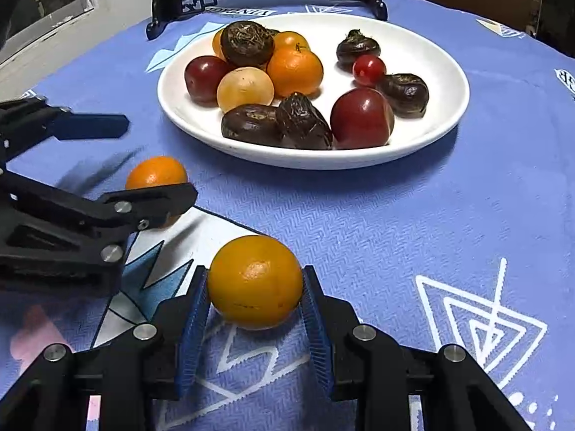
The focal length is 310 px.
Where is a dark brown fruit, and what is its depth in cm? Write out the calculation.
Position in the image: (302, 125)
Edge pixels: (285, 138), (321, 114)
Apparent span = sqrt((321 - 285)**2 + (138 - 114)**2) = 43 px
Real span ~ 2.4 cm
Depth = focal length * real span / apparent span = 310 * 2.4 / 43 = 17.3 cm
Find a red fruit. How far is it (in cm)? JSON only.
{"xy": [205, 71], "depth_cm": 22.0}
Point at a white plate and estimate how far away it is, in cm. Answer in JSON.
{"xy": [405, 51], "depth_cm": 25.7}
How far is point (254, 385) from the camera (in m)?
0.113
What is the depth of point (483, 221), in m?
0.145
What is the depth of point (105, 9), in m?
1.082
